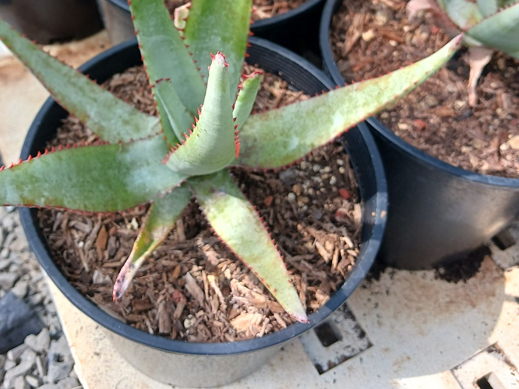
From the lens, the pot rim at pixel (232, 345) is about 17.4 in away.
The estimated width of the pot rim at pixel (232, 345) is 7.3 in.
